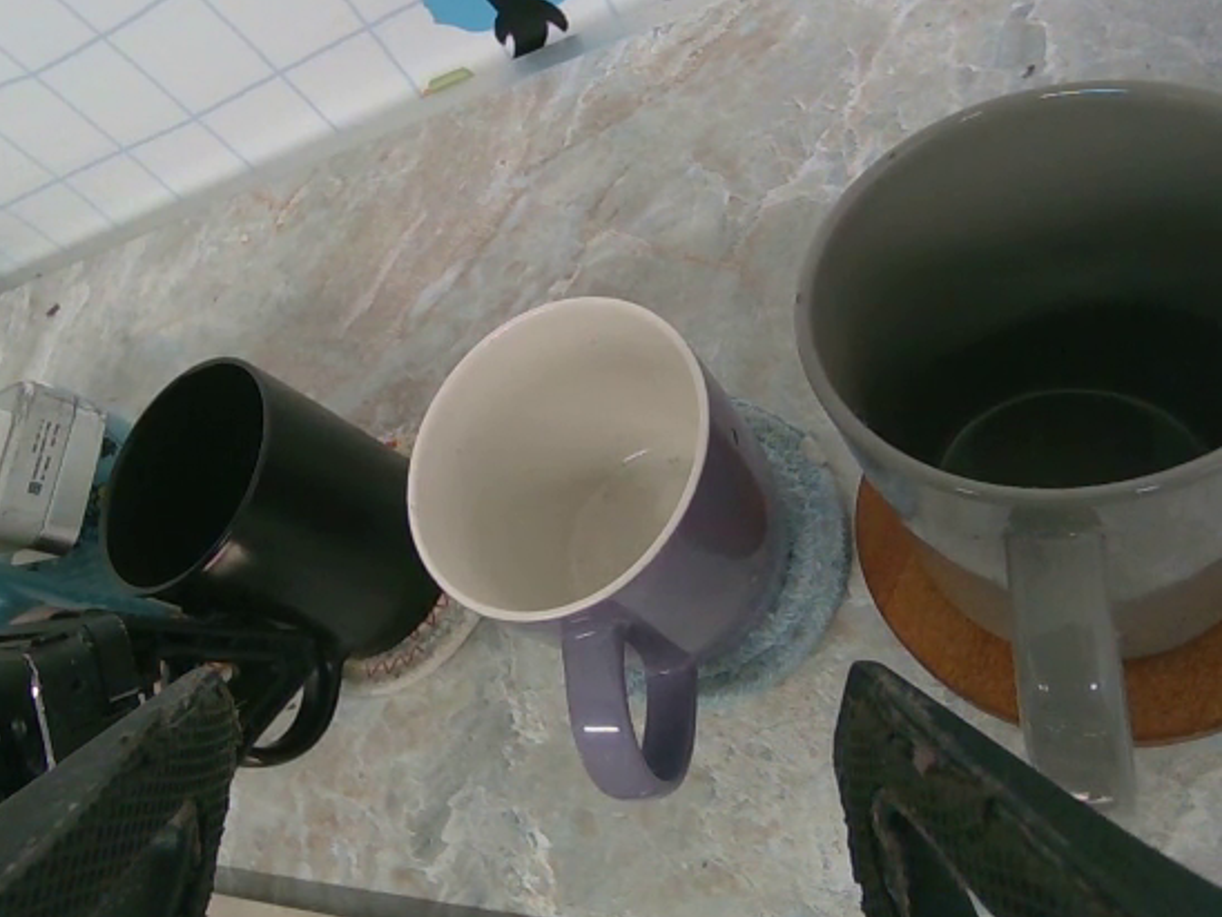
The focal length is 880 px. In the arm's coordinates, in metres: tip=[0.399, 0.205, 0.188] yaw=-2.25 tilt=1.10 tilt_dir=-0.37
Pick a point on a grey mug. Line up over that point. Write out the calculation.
Grey mug: at (1011, 297)
Spot straight below the gripper: (888, 841)
Gap right in the image ≈ 0.064 m
Gap up in the image ≈ 0.102 m
Image right, in the arm's axes = (cos(yaw), sin(yaw)) = (cos(-2.25), sin(-2.25)) = (-0.628, -0.778)
Image up, in the arm's axes = (-sin(yaw), cos(yaw)) = (0.778, -0.628)
Move = gap right · image right + gap up · image up = 0.064 · (-0.628, -0.778) + 0.102 · (0.778, -0.628) = (0.039, -0.114) m
New position = tip + move = (0.399, 0.205) + (0.039, -0.114) = (0.438, 0.091) m
Distance to move = √(0.039² + (-0.114)²) = 0.120 m
Lined up before the move (within 0.02 m)? 0.120 ≥ 0.02, so no
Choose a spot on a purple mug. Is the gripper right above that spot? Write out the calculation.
Purple mug: at (594, 494)
Spot straight below the gripper: (888, 841)
Gap right in the image ≈ -0.071 m
Gap up in the image ≈ 0.111 m
Image right, in the arm's axes = (cos(yaw), sin(yaw)) = (cos(-2.25), sin(-2.25)) = (-0.628, -0.778)
Image up, in the arm's axes = (-sin(yaw), cos(yaw)) = (0.778, -0.628)
Move = gap right · image right + gap up · image up = -0.071 · (-0.628, -0.778) + 0.111 · (0.778, -0.628) = (0.131, -0.014) m
New position = tip + move = (0.399, 0.205) + (0.131, -0.014) = (0.530, 0.191) m
Distance to move = √(0.131² + (-0.014)²) = 0.132 m
Lined up (within 0.02 m)? 0.132 ≥ 0.02, so no
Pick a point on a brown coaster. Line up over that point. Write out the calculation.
Brown coaster: at (1174, 703)
Spot straight below the gripper: (888, 841)
Gap right in the image ≈ 0.070 m
Gap up in the image ≈ 0.025 m
Image right, in the arm's axes = (cos(yaw), sin(yaw)) = (cos(-2.25), sin(-2.25)) = (-0.628, -0.778)
Image up, in the arm's axes = (-sin(yaw), cos(yaw)) = (0.778, -0.628)
Move = gap right · image right + gap up · image up = 0.070 · (-0.628, -0.778) + 0.025 · (0.778, -0.628) = (-0.025, -0.070) m
New position = tip + move = (0.399, 0.205) + (-0.025, -0.070) = (0.374, 0.135) m
Distance to move = √((-0.025)² + (-0.070)²) = 0.074 m
Lined up before the move (within 0.02 m)? 0.074 ≥ 0.02, so no
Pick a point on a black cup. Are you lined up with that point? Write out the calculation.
Black cup: at (253, 505)
Spot straight below the gripper: (888, 841)
Gap right in the image ≈ -0.141 m
Gap up in the image ≈ 0.088 m
Image right, in the arm's axes = (cos(yaw), sin(yaw)) = (cos(-2.25), sin(-2.25)) = (-0.628, -0.778)
Image up, in the arm's axes = (-sin(yaw), cos(yaw)) = (0.778, -0.628)
Move = gap right · image right + gap up · image up = -0.141 · (-0.628, -0.778) + 0.088 · (0.778, -0.628) = (0.157, 0.054) m
New position = tip + move = (0.399, 0.205) + (0.157, 0.054) = (0.556, 0.259) m
Distance to move = √(0.157² + 0.054²) = 0.166 m
Lined up (within 0.02 m)? 0.166 ≥ 0.02, so no
